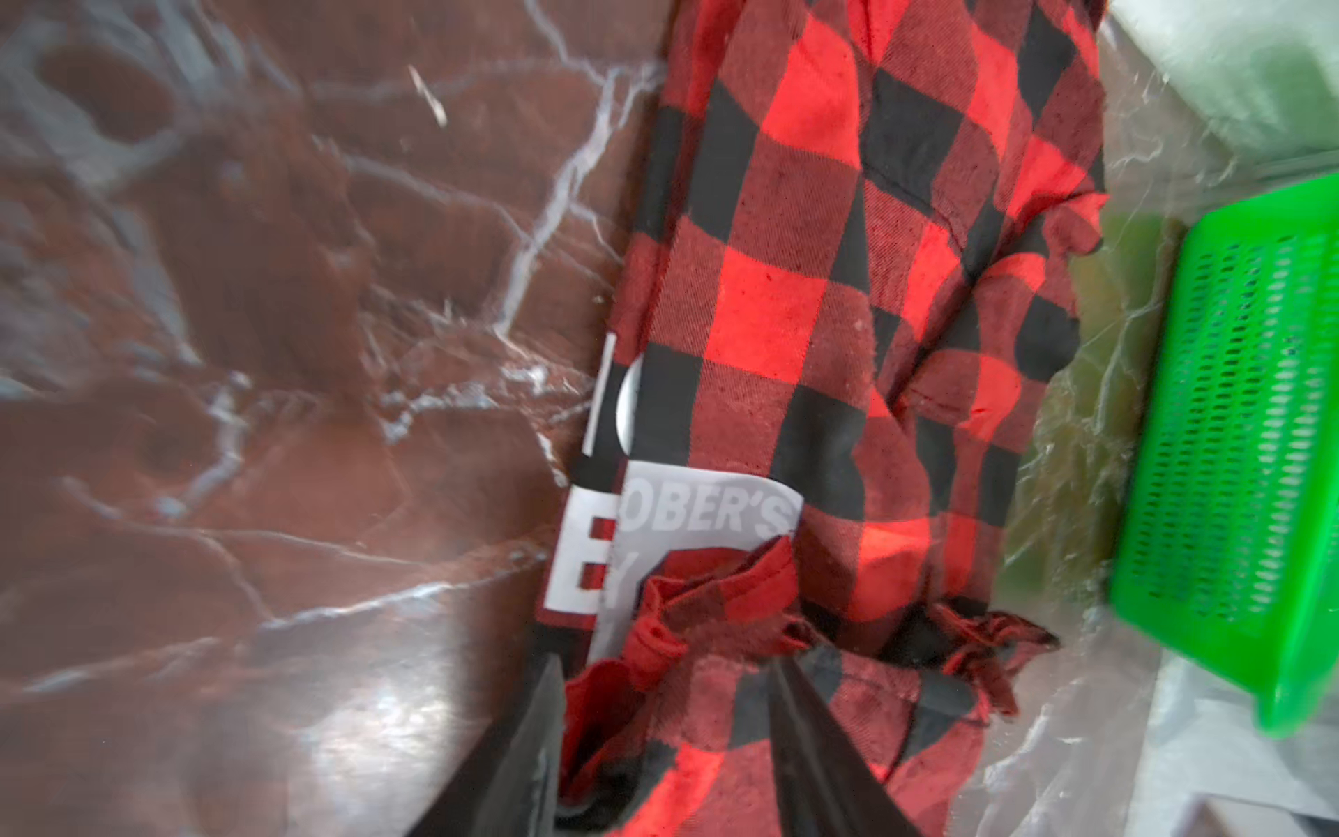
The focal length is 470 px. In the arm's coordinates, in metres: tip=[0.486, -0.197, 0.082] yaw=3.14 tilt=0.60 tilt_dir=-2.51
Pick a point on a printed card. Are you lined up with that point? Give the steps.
Printed card: pixel (695, 521)
Going straight down, the gripper lands at: (573, 576)
Offset right in the image ≈ 0.041 m
Offset up in the image ≈ 0.011 m
Image right, in the arm's axes = (cos(yaw), sin(yaw)) = (cos(3.14), sin(3.14)) = (-1.000, 0.002)
Image up, in the arm's axes = (-sin(yaw), cos(yaw)) = (-0.002, -1.000)
Move = offset right * image right + offset up * image up = 0.041 * (-1.000, 0.002) + 0.011 * (-0.002, -1.000) = (-0.041, -0.011) m
New position = tip + move = (0.486, -0.197) + (-0.041, -0.011) = (0.445, -0.208) m
Length of the move = sqrt((-0.041)^2 + (-0.011)^2) = 0.042 m
Lined up (within 0.02 m)? 0.042 >= 0.02, so no
